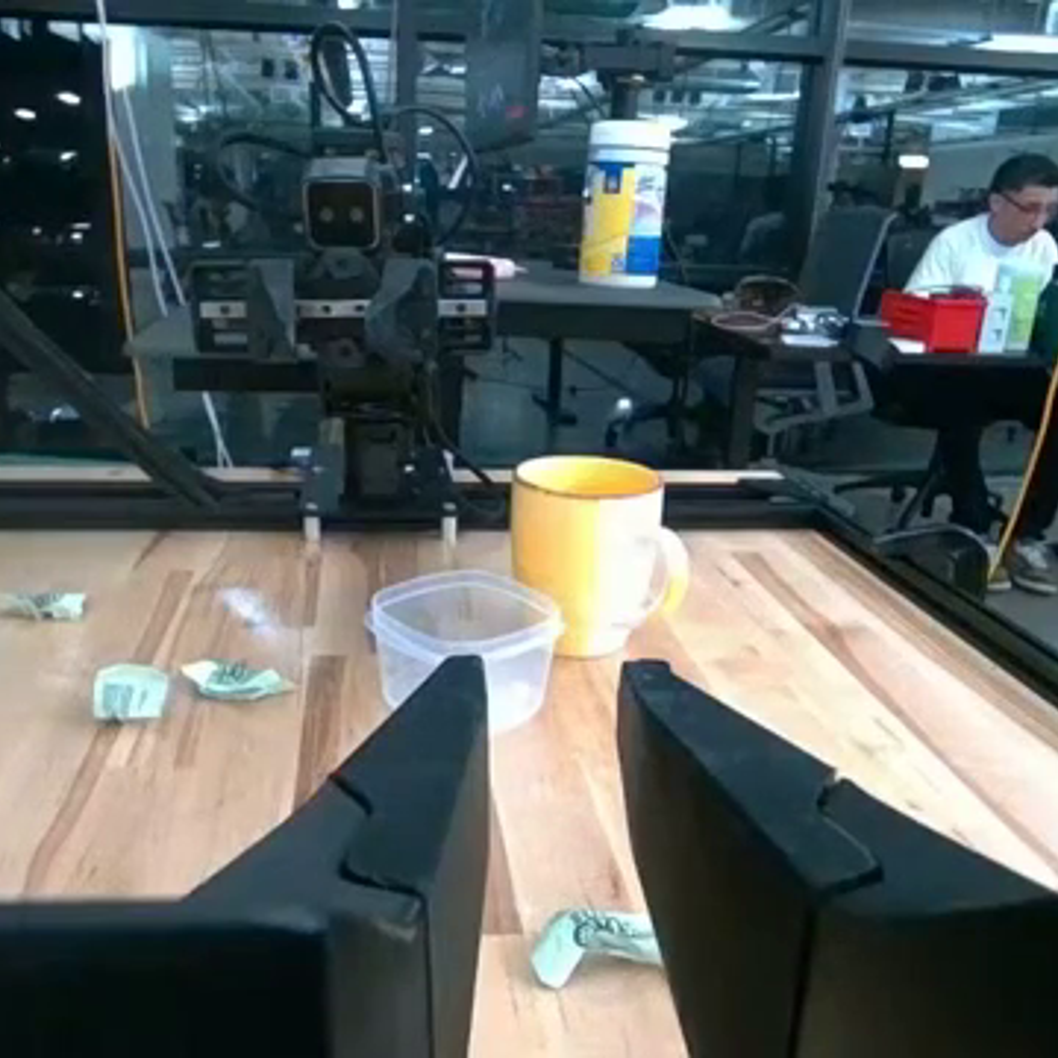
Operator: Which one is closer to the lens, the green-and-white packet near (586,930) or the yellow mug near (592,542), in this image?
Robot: Closer: the green-and-white packet
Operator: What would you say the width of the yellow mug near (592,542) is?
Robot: It measures about 9.7 cm.
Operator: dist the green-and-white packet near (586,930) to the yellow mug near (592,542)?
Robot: roughly 22.8 cm
